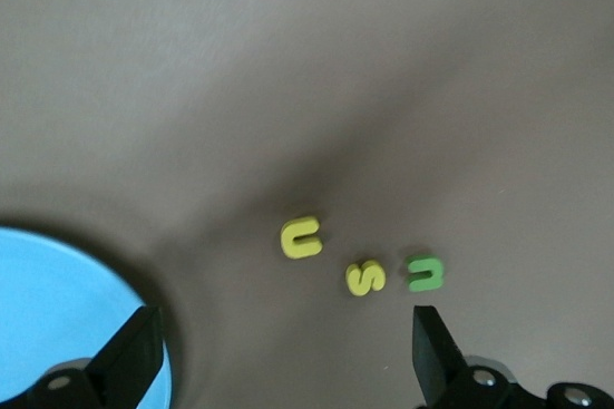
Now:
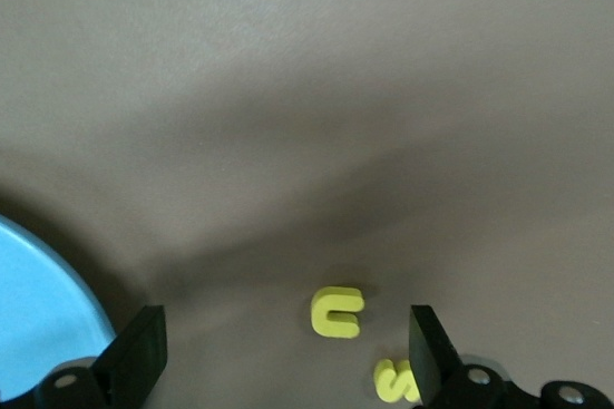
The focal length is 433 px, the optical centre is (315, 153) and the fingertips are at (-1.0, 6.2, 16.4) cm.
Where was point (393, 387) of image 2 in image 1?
[361, 282]
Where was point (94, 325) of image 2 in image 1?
[126, 300]
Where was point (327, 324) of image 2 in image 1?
[295, 248]
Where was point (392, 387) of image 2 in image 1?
[360, 282]
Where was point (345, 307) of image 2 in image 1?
[305, 231]
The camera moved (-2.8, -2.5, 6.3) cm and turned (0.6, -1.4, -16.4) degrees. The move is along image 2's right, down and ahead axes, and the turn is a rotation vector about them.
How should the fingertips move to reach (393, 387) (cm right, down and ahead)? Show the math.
Same point in image 1: (361, 282)
Lens distortion: small
Without the rotation = (361, 282) rotated by (-0.6, 1.4, 16.4) degrees = (333, 296)
Parallax in y = 296 - 387 = -91 px
Pixels from centre = 296 - 153 = 143 px
Depth = (focal length * move down - pixels from centre * move ahead) / parallax = (433 * (-2.5) - 143 * 6.3) / (-91) = (-1082.5 - 900.9) / (-91) = -1983.4 / (-91) = 21.8 cm
Right of the camera = (x - centre x) * depth / focal length = (393 - 315) * 21.8 / 433 = 3.9 cm
Down from the camera = (y - centre y) * depth / focal length = (387 - 153) * 21.8 / 433 = 11.8 cm
From the fingertips = (right, down, depth) - fingertips = (3.9, 11.8, 21.8) - (-1.0, 6.2, 16.4) = (4.9, 5.6, 5.4) cm
Between the fingers? no
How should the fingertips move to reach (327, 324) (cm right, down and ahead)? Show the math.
Same point in image 1: (295, 248)
Lens distortion: small
Without the rotation = (295, 248) rotated by (-0.6, 1.4, 16.4) degrees = (279, 245)
Parallax in y = 245 - 324 = -79 px
Pixels from centre = 245 - 153 = 92 px
Depth = (focal length * move down - pixels from centre * move ahead) / parallax = (433 * (-2.5) - 92 * 6.3) / (-79) = (-1082.5 - 579.6) / (-79) = -1662.1 / (-79) = 21.0 cm
Right of the camera = (x - centre x) * depth / focal length = (327 - 315) * 21.0 / 433 = 0.6 cm
Down from the camera = (y - centre y) * depth / focal length = (324 - 153) * 21.0 / 433 = 8.3 cm
From the fingertips = (right, down, depth) - fingertips = (0.6, 8.3, 21.0) - (-1.0, 6.2, 16.4) = (1.6, 2.1, 4.6) cm
Between the fingers? no
